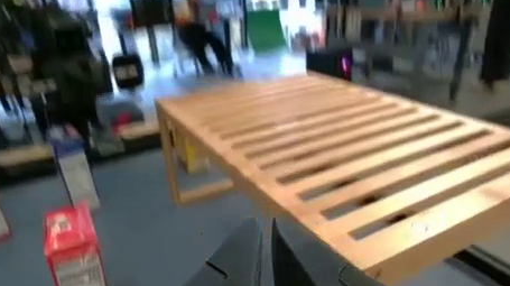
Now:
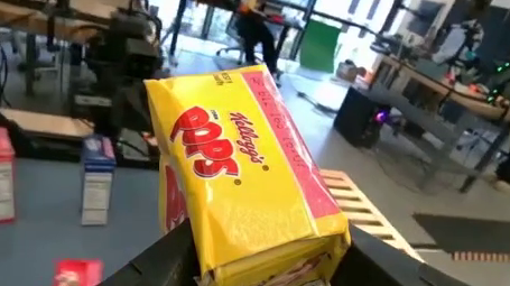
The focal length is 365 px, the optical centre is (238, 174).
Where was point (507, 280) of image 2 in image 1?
out of view
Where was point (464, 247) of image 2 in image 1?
hidden
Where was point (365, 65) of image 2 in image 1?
[316, 30]
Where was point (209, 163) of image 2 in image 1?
moved
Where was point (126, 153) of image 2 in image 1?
[101, 151]
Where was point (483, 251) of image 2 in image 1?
hidden
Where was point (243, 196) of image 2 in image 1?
out of view
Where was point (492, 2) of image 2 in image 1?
out of view
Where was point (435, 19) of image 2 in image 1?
out of view
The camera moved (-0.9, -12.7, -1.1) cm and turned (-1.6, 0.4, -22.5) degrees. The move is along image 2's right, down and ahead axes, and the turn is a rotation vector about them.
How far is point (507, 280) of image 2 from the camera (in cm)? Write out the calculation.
In image 1: out of view, so can't triangulate
Estimated depth ~ 233.3 cm
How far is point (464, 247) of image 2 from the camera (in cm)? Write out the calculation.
In image 1: hidden, so can't triangulate
Estimated depth ~ 254.6 cm
